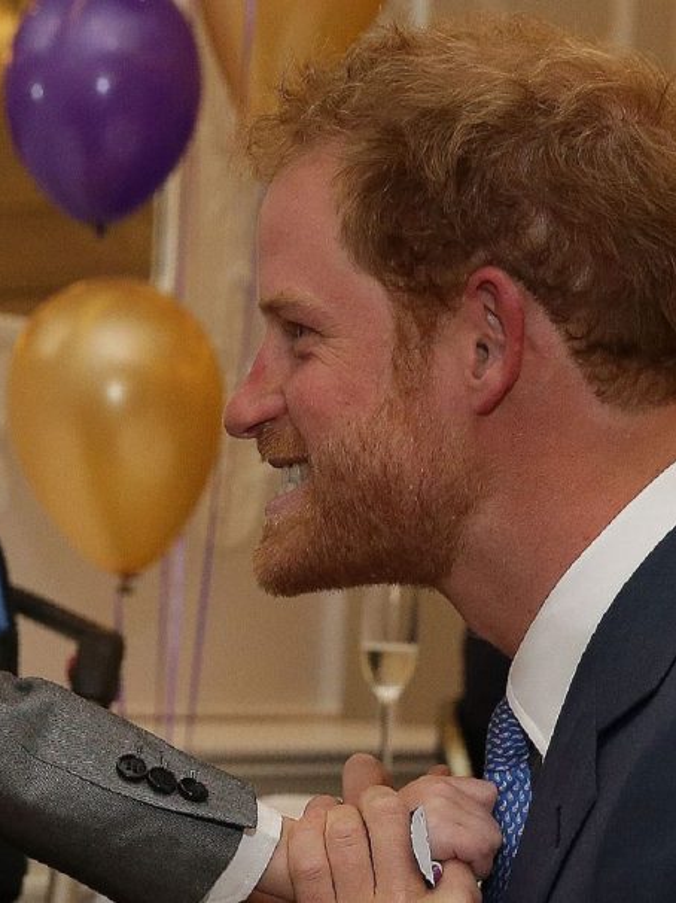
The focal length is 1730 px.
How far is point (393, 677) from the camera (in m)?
2.762
